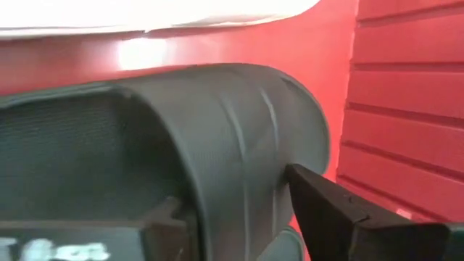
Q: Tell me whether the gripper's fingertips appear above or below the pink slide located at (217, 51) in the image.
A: below
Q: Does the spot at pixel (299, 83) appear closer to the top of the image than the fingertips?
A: yes
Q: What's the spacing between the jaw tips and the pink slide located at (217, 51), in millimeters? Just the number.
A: 70
